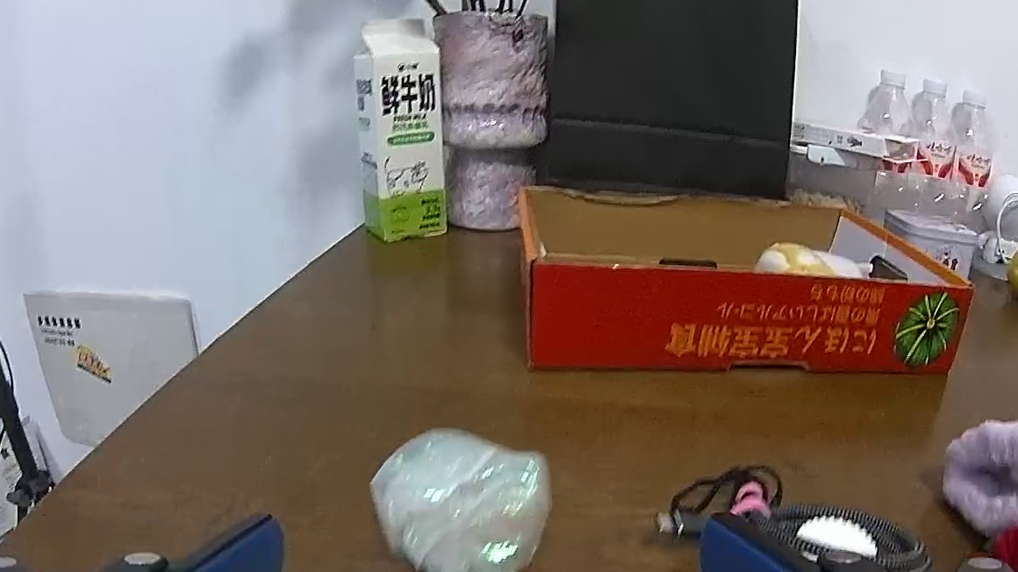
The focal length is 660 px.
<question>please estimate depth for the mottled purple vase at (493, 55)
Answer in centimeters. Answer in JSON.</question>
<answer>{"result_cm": 62.0}</answer>
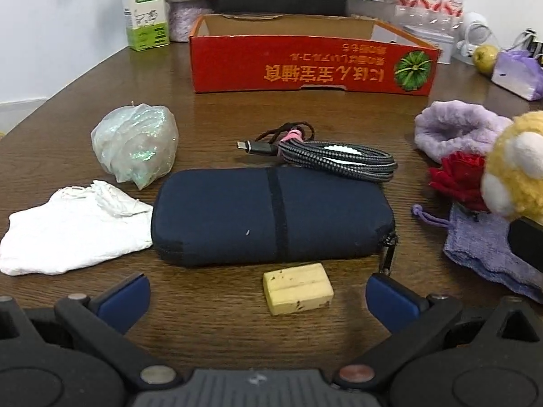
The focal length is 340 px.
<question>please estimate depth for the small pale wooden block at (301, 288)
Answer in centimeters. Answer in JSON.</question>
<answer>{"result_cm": 16.1}</answer>
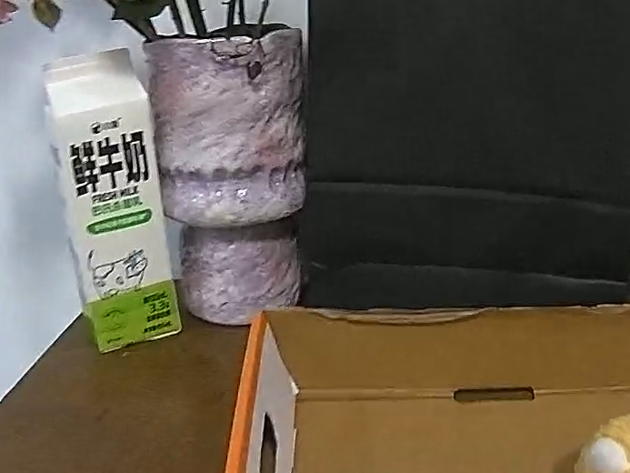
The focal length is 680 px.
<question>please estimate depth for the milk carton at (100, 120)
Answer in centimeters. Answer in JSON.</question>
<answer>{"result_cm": 46.7}</answer>
